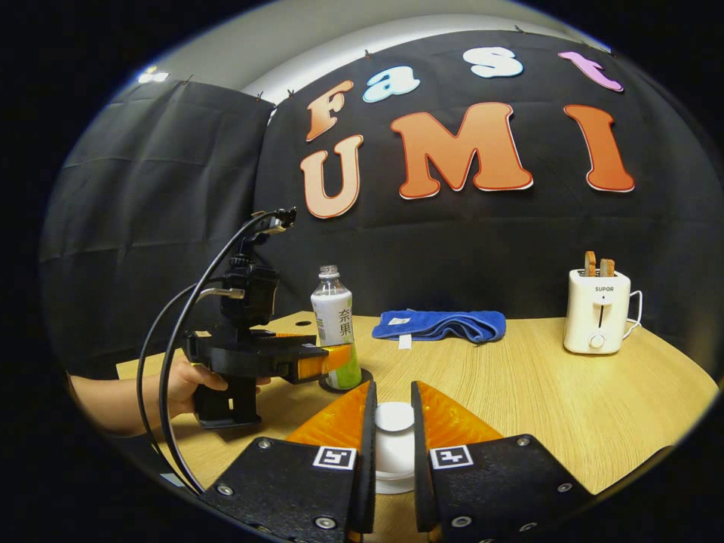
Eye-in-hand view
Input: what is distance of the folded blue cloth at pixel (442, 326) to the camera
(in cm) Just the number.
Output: 50.4
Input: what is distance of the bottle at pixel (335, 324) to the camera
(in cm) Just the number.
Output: 32.5
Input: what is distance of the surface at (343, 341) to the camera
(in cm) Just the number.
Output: 33.0
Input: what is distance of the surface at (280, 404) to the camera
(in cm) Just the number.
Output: 31.2
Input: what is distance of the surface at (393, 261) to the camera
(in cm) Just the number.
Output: 65.1
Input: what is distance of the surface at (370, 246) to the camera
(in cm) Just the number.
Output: 67.9
